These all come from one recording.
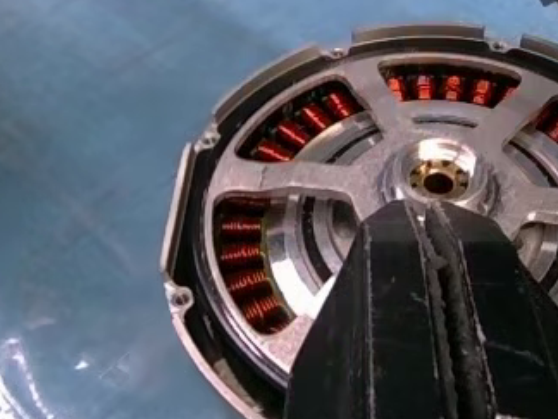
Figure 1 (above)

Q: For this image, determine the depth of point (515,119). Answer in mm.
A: 119
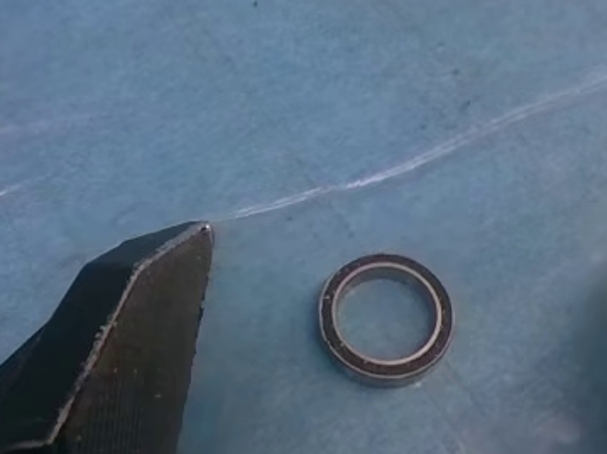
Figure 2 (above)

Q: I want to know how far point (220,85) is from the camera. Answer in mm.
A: 130
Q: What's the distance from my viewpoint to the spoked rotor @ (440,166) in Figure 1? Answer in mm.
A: 114
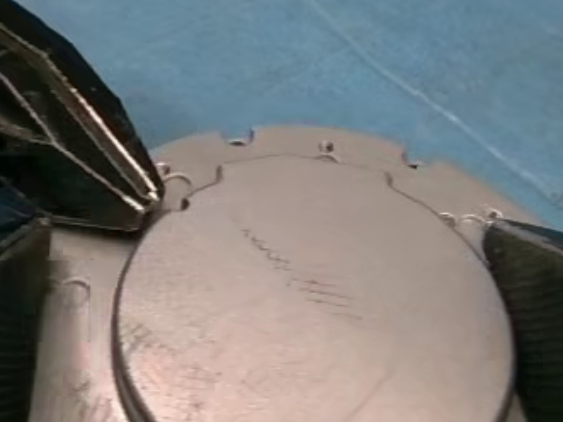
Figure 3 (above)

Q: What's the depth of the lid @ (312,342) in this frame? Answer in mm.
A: 86
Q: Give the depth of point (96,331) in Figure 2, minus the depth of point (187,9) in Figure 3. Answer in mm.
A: -147
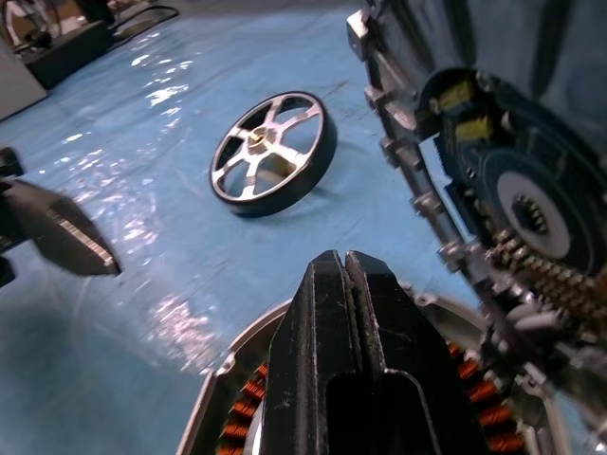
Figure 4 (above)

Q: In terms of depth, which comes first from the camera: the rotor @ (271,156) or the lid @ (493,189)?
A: lid
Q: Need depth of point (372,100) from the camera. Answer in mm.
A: 91
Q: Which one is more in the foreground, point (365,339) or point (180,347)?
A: point (365,339)
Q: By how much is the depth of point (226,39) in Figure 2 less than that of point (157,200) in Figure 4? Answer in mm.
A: 155
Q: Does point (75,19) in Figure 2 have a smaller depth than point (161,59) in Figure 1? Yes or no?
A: yes
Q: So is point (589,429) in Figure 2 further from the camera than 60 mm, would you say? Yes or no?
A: yes
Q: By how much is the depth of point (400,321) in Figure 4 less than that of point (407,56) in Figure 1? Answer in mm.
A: 65
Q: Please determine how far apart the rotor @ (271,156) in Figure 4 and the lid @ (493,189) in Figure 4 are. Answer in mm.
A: 183
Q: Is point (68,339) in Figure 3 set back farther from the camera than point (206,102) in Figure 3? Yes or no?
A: no
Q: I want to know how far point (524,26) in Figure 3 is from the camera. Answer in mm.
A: 232
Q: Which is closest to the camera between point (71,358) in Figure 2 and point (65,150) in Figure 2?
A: point (71,358) in Figure 2
